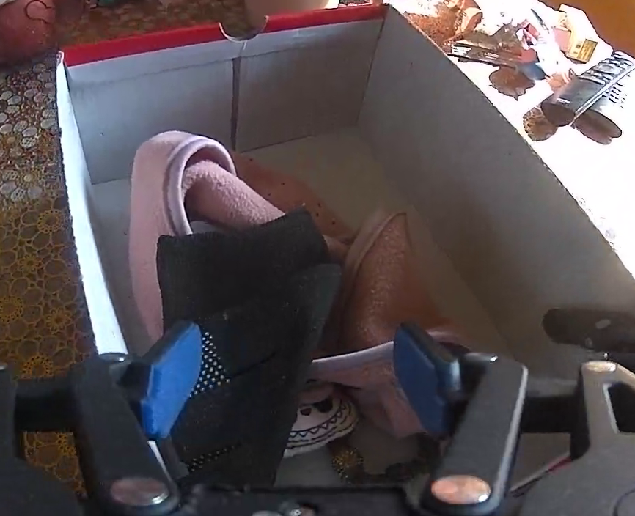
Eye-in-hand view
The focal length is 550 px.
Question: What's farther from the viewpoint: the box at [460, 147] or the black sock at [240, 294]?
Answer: the box

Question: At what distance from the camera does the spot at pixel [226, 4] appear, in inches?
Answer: 19.3 in

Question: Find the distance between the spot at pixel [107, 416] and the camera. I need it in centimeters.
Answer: 7.8 cm

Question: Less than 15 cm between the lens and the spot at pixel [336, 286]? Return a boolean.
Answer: false

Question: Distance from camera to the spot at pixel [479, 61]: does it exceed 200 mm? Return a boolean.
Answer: true

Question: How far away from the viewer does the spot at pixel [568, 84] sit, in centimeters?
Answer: 46.3 cm

